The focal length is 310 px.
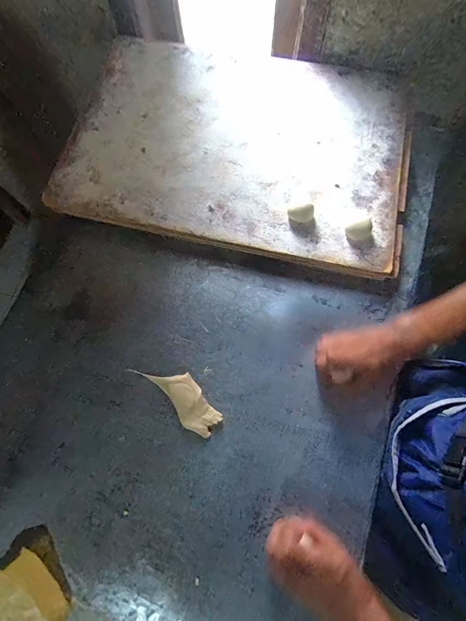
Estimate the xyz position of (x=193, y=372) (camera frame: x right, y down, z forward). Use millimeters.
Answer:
(-62, 97, 478)

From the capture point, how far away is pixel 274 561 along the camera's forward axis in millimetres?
359

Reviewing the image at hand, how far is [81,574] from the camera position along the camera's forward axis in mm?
403

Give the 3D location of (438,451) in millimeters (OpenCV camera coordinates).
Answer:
(246, 169, 366)

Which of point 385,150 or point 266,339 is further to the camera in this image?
point 385,150

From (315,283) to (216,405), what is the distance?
254 mm

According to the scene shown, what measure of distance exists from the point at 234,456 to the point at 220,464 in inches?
0.94

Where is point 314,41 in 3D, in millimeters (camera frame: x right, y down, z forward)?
(170, -559, 637)

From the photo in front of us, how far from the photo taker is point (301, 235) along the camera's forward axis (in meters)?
0.508

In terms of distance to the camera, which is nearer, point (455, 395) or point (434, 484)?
point (434, 484)

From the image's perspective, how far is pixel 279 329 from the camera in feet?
1.622

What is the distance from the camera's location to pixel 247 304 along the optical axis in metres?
0.504

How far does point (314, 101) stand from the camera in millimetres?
599

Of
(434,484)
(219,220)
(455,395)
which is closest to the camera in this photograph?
(434,484)

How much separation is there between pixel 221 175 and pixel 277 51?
0.404m

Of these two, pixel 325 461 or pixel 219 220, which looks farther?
pixel 219 220

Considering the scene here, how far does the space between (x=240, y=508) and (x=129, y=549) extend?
0.156 meters

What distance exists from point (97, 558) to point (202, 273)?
0.431 m

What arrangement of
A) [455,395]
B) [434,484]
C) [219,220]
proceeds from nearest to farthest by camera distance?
[434,484] → [455,395] → [219,220]

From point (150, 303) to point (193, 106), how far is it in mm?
410

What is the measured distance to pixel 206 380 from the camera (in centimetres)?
47.3

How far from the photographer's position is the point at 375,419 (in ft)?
1.475

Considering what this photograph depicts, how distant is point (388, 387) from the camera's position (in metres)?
0.447
